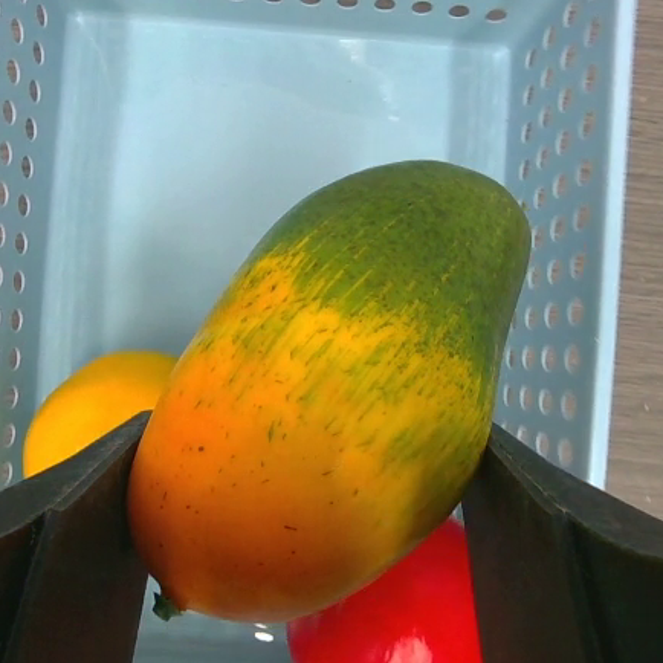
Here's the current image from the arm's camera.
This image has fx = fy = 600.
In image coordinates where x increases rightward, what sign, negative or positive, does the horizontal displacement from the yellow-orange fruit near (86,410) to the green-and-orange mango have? positive
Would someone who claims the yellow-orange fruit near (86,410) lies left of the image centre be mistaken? no
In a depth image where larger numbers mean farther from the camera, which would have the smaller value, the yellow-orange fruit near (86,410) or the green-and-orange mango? the green-and-orange mango
